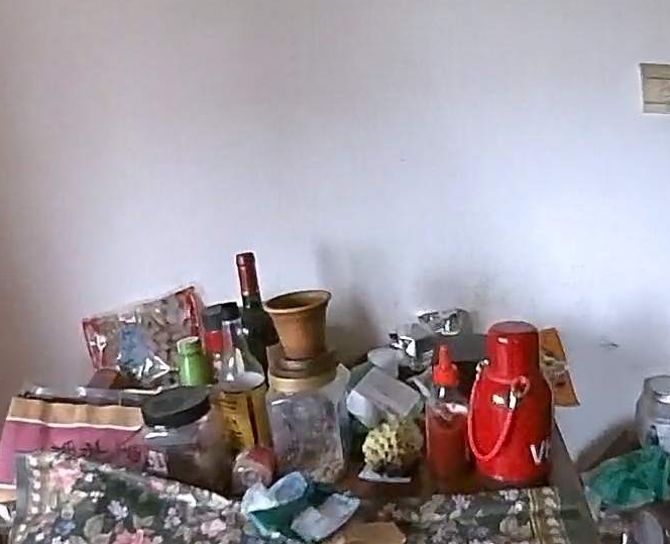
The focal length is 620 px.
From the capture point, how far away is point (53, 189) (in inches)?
41.58

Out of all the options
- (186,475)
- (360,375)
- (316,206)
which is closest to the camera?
(186,475)

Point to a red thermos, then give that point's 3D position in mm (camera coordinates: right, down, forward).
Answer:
(510,407), at (203, 151, 683)

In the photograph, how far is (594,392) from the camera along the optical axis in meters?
1.032

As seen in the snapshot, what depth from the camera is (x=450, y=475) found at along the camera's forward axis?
75.6cm

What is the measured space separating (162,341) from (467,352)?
569mm

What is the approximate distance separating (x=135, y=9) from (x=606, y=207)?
0.848 meters

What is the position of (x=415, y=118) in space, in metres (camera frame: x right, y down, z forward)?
(0.124, -0.249, 0.968)

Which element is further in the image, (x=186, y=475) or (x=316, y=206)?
(x=316, y=206)

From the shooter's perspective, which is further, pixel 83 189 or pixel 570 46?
pixel 83 189

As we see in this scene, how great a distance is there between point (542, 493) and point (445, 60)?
0.661 meters

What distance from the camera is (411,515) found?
0.684 meters

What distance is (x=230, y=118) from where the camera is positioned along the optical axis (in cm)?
100.0

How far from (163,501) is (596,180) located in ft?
2.687

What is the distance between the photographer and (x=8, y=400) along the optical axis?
3.848 ft

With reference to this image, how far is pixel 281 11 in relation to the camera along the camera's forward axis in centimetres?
94.9

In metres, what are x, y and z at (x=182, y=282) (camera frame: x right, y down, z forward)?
(-0.268, 0.011, 1.074)

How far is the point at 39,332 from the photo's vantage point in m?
1.128
